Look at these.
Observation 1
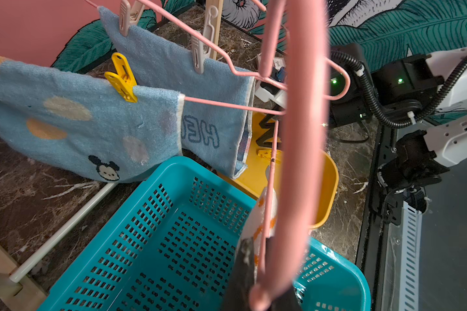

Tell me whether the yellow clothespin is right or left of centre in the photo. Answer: Left
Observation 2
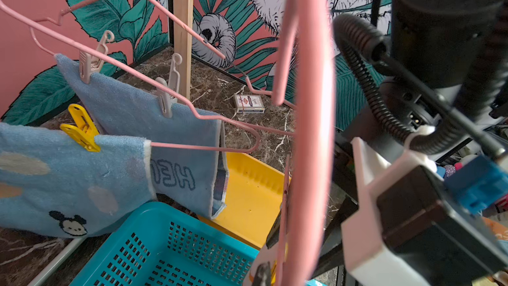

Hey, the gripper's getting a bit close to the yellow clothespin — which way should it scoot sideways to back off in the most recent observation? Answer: Right
